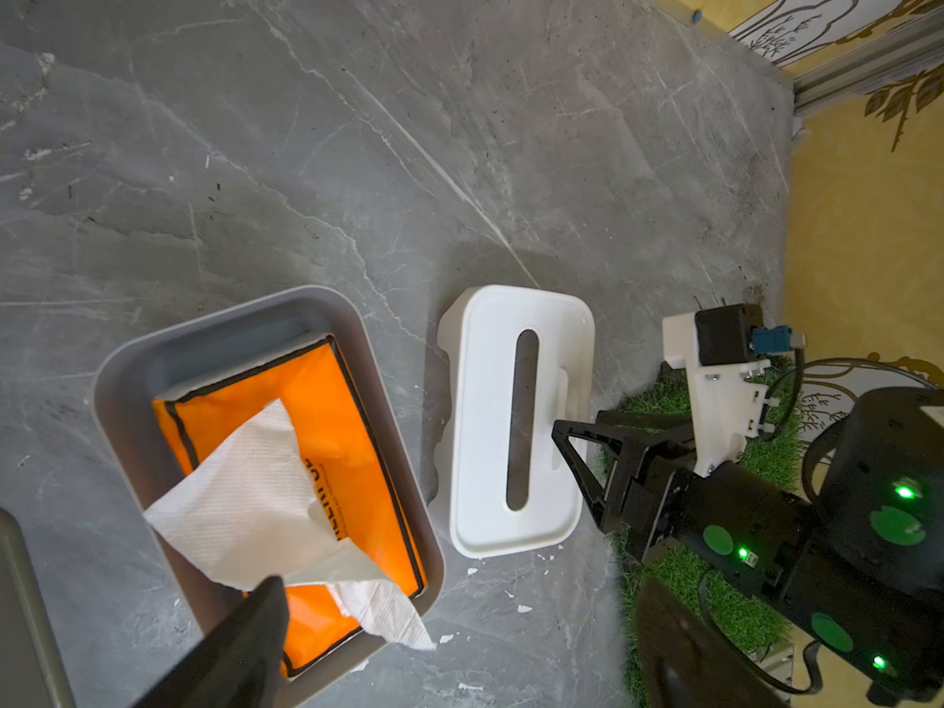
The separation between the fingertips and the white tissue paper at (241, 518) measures 12.4 cm.
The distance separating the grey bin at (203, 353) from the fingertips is 24.0 cm.
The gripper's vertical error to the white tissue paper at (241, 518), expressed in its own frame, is 4.7 cm down.
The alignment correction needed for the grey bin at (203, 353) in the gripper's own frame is 15.9 cm left and 2.5 cm down.
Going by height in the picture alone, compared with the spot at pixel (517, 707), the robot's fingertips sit higher.
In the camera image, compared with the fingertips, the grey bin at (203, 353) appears higher.
